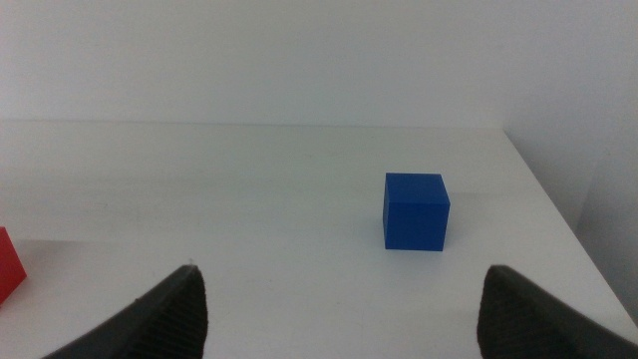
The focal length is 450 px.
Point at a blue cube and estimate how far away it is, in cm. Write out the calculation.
Pixel: (415, 199)
Edges: (415, 250), (417, 174)
Size in the image = sqrt((417 - 415)**2 + (250 - 174)**2) = 76 px
Actual size ~ 6.6 cm
Distance = focal length * actual size / size in the image = 450 * 6.6 / 76 = 39.1 cm
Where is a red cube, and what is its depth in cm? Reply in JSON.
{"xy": [12, 269], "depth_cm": 34.7}
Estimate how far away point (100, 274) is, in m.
0.368
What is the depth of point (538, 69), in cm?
58.8
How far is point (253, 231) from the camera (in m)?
0.422
